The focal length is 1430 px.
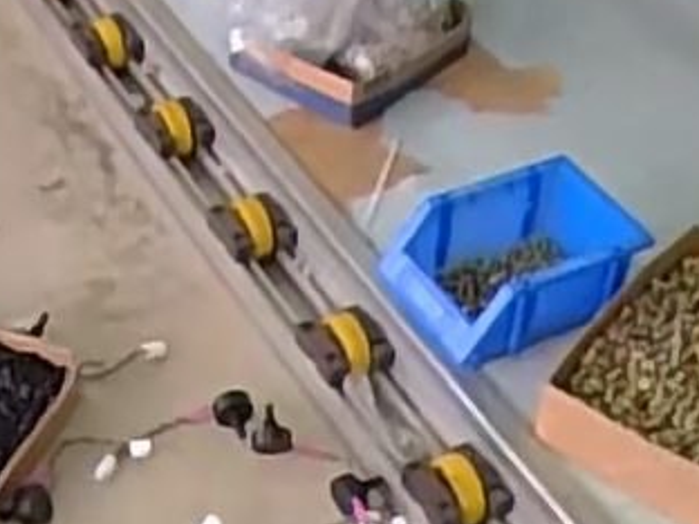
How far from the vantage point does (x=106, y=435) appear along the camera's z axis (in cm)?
100.5

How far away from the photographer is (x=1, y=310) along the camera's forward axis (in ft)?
3.43

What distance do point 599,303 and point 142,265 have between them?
1.222 feet

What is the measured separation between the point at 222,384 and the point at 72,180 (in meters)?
0.29

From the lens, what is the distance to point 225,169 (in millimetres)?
1163

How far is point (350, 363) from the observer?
100.1 cm

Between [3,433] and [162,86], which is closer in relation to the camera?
[3,433]

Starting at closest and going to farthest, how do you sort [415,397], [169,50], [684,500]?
[684,500]
[415,397]
[169,50]

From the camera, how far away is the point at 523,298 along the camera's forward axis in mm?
927

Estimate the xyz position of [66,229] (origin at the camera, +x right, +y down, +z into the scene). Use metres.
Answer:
(-0.225, -0.026, 1.134)

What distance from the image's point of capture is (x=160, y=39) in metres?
1.24

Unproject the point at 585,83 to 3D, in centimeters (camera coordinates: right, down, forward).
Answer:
(20.0, -15.1, 122.0)

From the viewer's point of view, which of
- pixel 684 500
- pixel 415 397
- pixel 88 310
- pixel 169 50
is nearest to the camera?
pixel 684 500

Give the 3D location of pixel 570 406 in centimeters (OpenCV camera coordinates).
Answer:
(13.8, 9.0, 89.8)

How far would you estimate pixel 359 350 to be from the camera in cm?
100.5

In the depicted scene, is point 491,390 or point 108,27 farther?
point 108,27

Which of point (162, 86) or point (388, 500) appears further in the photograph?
point (162, 86)

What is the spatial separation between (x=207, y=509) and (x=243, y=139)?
0.33 metres

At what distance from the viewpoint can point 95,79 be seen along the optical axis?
4.149ft

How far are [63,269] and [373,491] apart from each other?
305 millimetres

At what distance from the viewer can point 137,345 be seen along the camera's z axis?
3.457ft

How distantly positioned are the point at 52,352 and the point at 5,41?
0.44 metres

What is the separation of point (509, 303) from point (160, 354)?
0.28 meters
